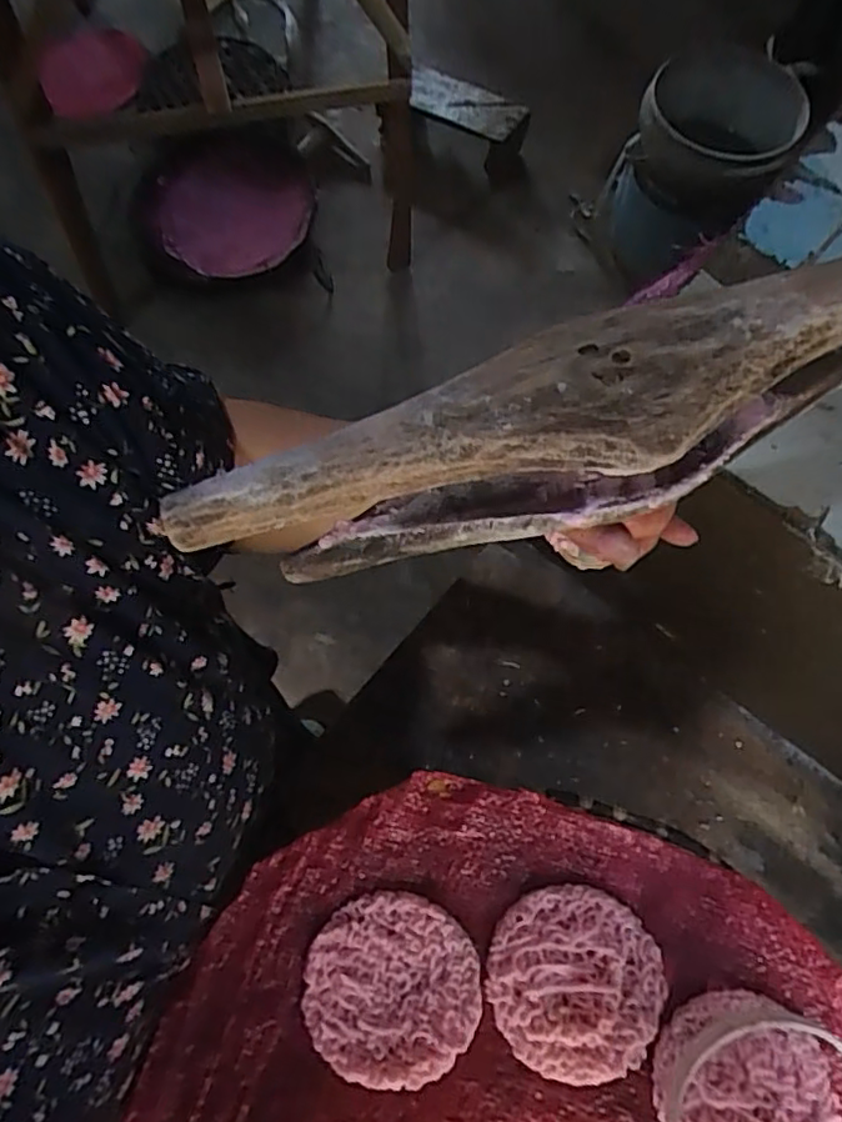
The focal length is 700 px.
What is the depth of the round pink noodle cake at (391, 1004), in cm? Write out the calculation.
Opposite edges: (391, 891), (391, 1092)
Physical size ≈ 9.2 cm
Apparent size = 1092 − 891 = 201 px
Depth = focal length × physical size ÷ apparent size = 700 × 9.2 ÷ 201 = 32.0 cm
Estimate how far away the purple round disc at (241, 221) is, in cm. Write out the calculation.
Opposite edges: (146, 208), (314, 208)
Physical size ≈ 39.5 cm
Apparent size = 314 − 146 = 168 px
Depth = focal length × physical size ÷ apparent size = 700 × 39.5 ÷ 168 = 164.6 cm
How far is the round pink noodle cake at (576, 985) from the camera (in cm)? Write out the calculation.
Opposite edges: (576, 884), (576, 1087)
Physical size ≈ 9.4 cm
Apparent size = 1087 − 884 = 203 px
Depth = focal length × physical size ÷ apparent size = 700 × 9.4 ÷ 203 = 32.4 cm
